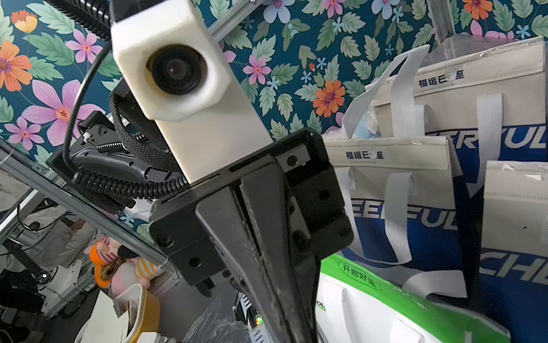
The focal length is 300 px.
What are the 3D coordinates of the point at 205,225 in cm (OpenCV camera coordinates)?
(-3.1, 2.3, 13.7)

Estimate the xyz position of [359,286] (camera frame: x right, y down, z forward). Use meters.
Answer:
(0.082, 0.102, 0.274)

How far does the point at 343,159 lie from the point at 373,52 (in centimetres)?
55.5

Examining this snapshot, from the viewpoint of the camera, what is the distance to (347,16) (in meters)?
0.765

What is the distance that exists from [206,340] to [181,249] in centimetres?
61.1

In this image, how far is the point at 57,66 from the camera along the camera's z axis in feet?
2.060

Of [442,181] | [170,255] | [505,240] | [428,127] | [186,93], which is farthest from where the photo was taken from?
[428,127]

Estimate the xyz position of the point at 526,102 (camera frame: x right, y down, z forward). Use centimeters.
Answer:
(28.1, -7.0, 32.5)

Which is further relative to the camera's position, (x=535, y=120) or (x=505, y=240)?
(x=535, y=120)

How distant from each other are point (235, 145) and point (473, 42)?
88.3 centimetres

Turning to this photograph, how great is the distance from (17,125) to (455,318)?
0.810 meters

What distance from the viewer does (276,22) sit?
71.5 centimetres

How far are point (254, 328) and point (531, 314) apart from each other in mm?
471

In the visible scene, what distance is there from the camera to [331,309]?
0.313 m

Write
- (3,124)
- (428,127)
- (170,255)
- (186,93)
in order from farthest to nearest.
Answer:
(3,124) → (428,127) → (170,255) → (186,93)

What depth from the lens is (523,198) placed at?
0.243 metres

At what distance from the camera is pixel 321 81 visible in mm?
812

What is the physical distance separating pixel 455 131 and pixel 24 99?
778 millimetres

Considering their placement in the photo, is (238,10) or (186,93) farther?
(238,10)

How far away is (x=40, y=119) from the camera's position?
2.144 feet

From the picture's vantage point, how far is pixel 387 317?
259mm

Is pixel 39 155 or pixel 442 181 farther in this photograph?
pixel 39 155

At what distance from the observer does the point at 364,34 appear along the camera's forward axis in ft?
2.622
